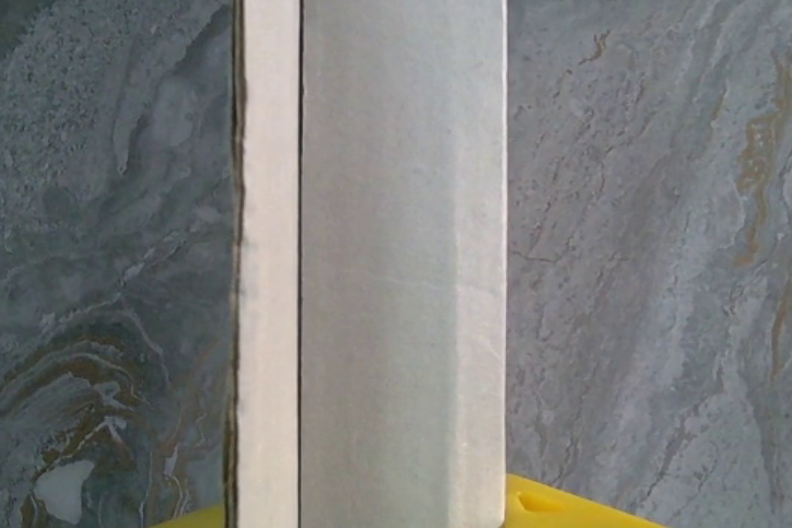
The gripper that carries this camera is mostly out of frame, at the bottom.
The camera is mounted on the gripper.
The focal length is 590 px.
Input: Lateral offset, tool tip to the white slab at 264,429? Give it in mm. Use a full sentence.
Output: The sideways correction needed to align the end effector with the white slab at 264,429 is 12mm left.
